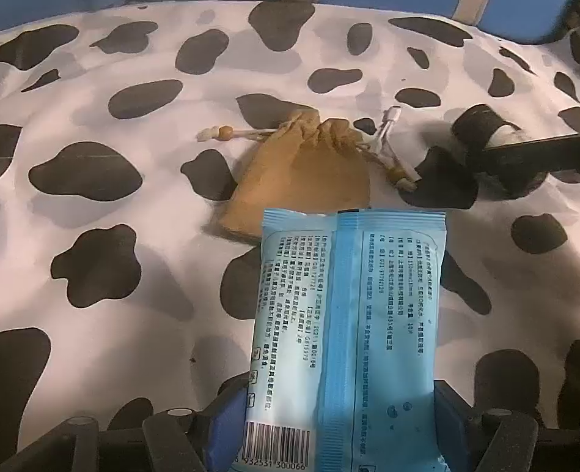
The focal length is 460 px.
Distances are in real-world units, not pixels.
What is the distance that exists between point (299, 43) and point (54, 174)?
28.3 cm

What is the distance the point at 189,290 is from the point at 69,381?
89 millimetres

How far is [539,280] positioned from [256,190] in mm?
215

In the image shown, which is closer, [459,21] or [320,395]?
[320,395]

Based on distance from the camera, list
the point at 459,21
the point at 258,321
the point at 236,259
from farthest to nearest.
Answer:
the point at 459,21 → the point at 236,259 → the point at 258,321

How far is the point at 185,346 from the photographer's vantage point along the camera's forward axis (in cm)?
24.2

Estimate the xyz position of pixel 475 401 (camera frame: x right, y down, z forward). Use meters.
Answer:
(0.110, 0.098, 0.242)

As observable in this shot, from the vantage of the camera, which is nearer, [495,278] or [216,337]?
[216,337]

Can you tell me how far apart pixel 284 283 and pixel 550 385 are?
0.209 m

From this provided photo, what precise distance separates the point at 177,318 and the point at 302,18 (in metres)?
0.371

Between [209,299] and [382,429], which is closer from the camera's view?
[382,429]

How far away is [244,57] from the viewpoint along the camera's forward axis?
0.427 m

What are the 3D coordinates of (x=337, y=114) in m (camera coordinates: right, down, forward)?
(0.040, -0.108, 0.393)

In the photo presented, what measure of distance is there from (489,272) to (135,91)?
0.313m

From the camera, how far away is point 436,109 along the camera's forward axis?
1.378 ft

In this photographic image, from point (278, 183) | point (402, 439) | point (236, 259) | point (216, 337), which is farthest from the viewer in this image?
point (278, 183)

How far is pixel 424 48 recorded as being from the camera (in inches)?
17.98

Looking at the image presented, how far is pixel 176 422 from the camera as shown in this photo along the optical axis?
95 mm

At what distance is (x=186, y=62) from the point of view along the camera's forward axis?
0.394 metres

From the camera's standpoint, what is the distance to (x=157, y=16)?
43.3 cm

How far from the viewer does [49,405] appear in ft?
0.670

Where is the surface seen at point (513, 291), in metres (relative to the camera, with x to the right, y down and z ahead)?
(0.157, 0.037, 0.291)

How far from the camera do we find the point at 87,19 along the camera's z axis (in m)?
0.427
